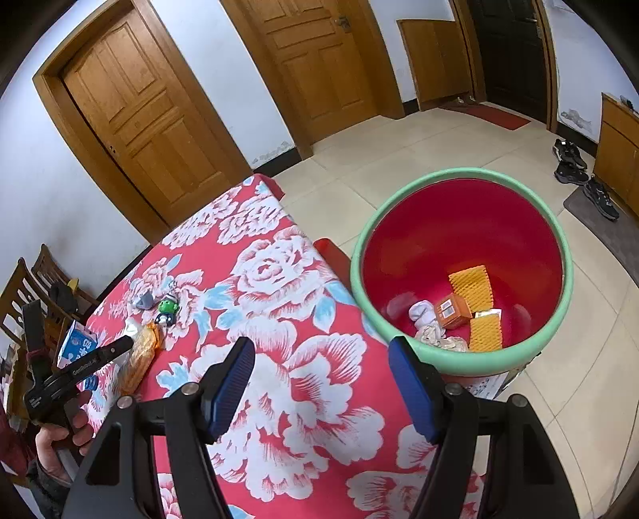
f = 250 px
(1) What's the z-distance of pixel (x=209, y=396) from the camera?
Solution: 0.07 metres
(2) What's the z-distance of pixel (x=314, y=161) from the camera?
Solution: 1.59 metres
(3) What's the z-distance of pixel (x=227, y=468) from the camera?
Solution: 0.13 metres
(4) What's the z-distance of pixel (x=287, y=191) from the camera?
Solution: 1.47 metres
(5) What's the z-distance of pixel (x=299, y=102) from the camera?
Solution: 1.53 metres
